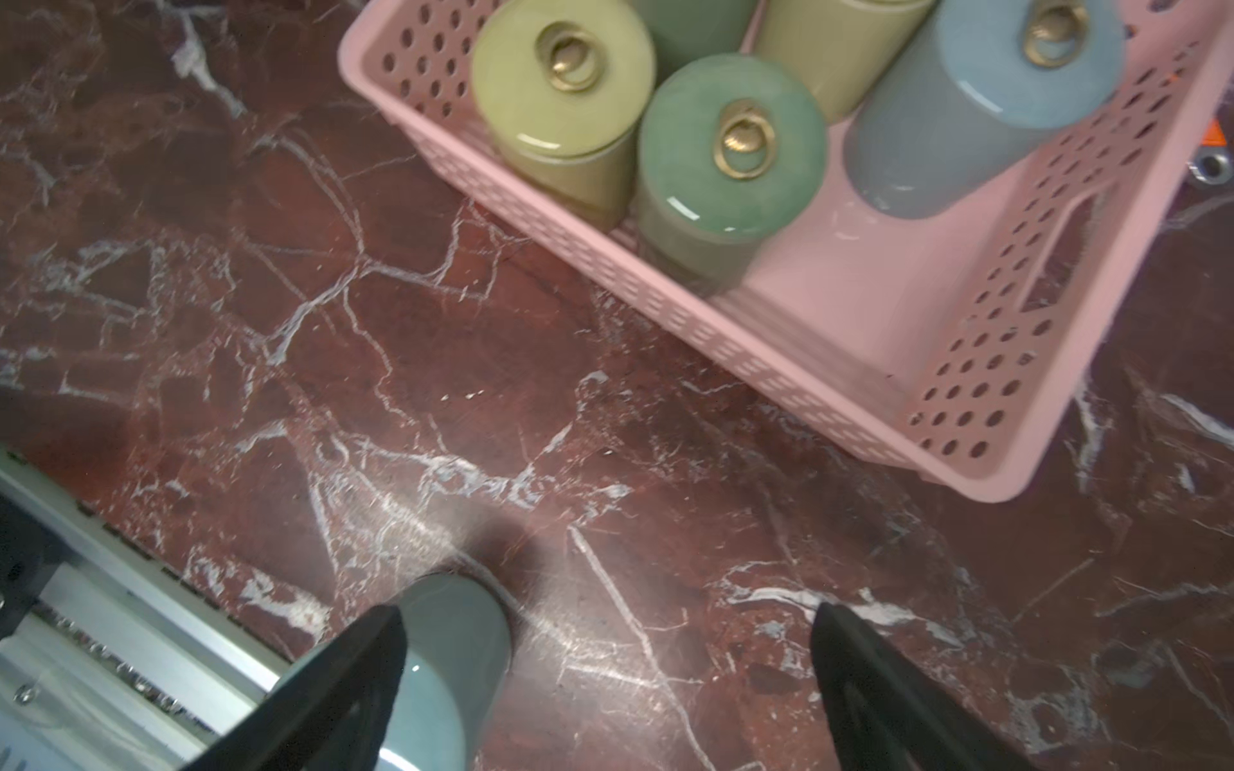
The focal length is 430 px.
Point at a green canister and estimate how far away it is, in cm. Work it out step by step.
Pixel: (563, 60)
Endpoints: (472, 87), (637, 120)
Apparent span = √((637 − 472)² + (120 − 87)²) = 168 px
True span ≈ 7.2 cm
Depth = focal length × true span / apparent span = 430 × 7.2 / 168 = 18.4 cm
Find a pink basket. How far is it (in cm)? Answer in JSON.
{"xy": [919, 333], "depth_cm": 25.9}
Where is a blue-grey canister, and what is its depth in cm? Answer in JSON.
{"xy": [1004, 68], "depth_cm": 18.1}
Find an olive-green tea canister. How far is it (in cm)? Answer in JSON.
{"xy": [833, 41], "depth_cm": 21.7}
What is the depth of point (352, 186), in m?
0.279
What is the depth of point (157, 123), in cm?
28.7
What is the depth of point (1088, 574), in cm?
24.4
